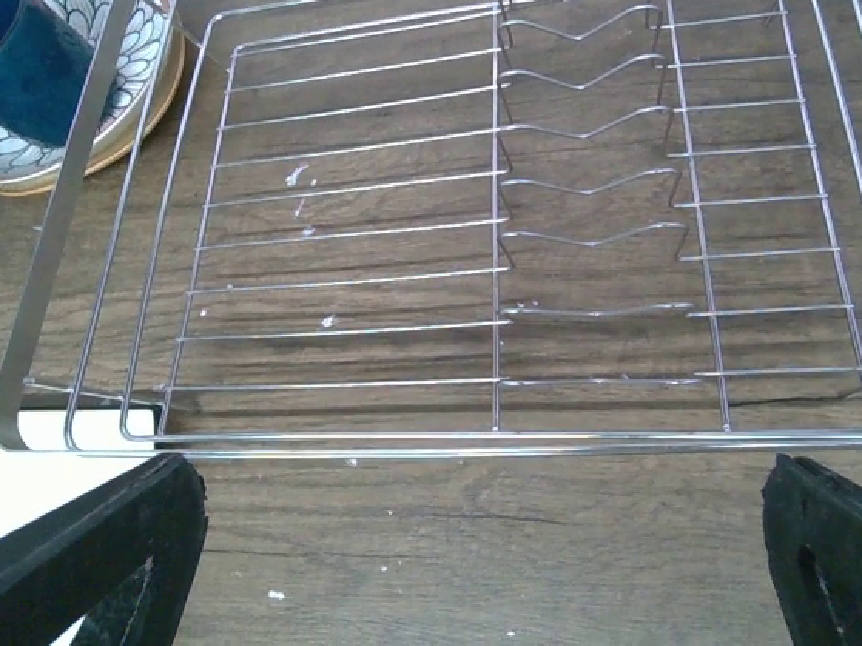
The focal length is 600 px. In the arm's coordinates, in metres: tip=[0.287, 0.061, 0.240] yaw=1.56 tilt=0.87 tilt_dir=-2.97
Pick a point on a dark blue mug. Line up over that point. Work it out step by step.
Dark blue mug: at (36, 59)
Where the gripper would land: (575, 523)
Offset right in the picture ≈ -0.323 m
Offset up in the picture ≈ 0.272 m
Picture right, in the arm's axes = (cos(yaw), sin(yaw)) = (cos(1.56), sin(1.56)) = (0.011, 1.000)
Picture up, in the arm's axes = (-sin(yaw), cos(yaw)) = (-1.000, 0.011)
Move = offset right × picture right + offset up × picture up = -0.323 × (0.011, 1.000) + 0.272 × (-1.000, 0.011) = (-0.276, -0.320) m
Goal = tip + move = (0.287, 0.061) + (-0.276, -0.320) = (0.011, -0.259) m
Distance to move = √((-0.276)² + (-0.320)²) = 0.423 m
Lined up to begin with (within 0.02 m)? 0.423 ≥ 0.02, so no
